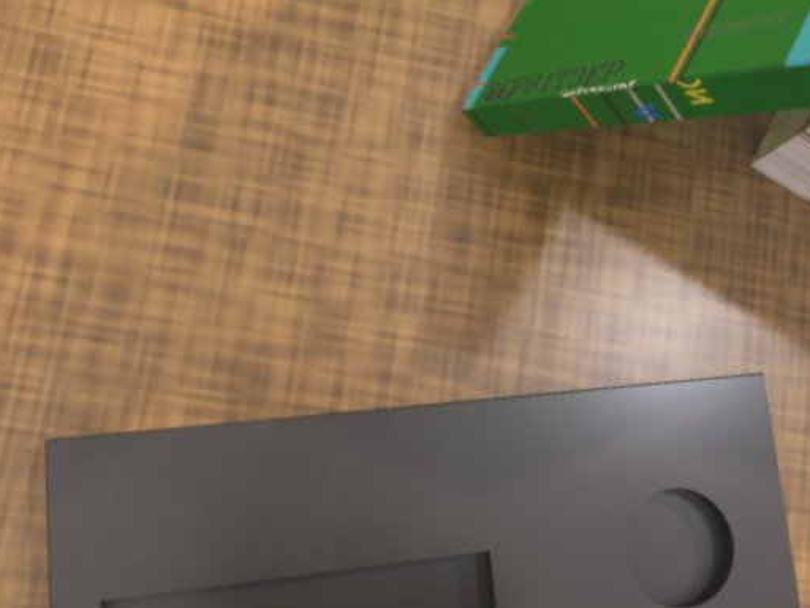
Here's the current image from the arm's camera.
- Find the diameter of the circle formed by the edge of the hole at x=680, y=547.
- 3 centimeters
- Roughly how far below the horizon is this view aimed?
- 77 degrees
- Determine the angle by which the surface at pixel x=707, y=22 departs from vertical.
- 32 degrees
